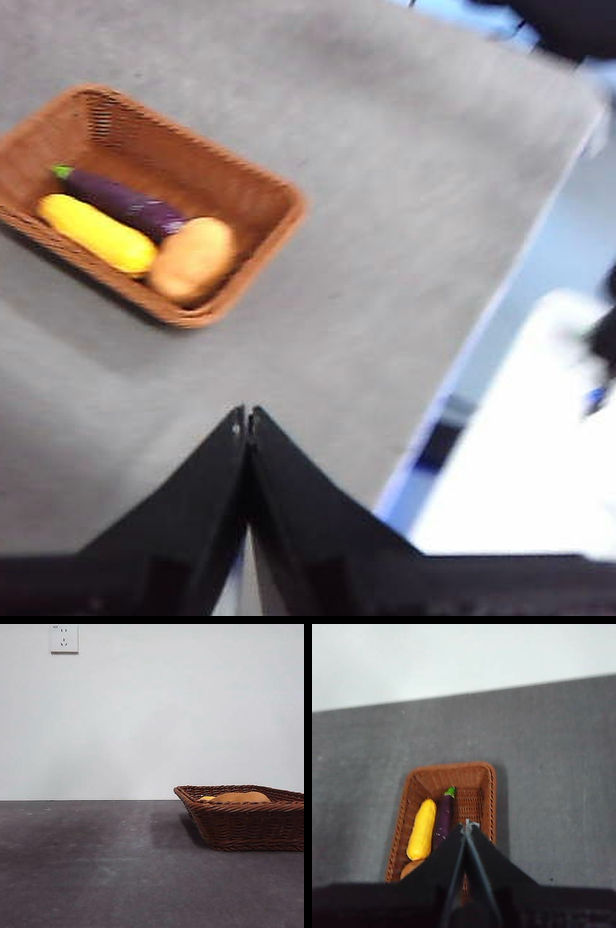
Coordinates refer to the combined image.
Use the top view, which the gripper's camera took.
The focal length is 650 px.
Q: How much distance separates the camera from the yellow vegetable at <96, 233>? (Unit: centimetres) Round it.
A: 60 centimetres
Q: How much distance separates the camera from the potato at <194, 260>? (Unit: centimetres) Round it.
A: 58 centimetres
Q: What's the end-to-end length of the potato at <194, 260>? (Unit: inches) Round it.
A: 4 inches
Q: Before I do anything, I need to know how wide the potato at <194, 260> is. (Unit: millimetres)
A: 60 millimetres
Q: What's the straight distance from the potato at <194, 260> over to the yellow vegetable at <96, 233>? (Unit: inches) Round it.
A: 4 inches
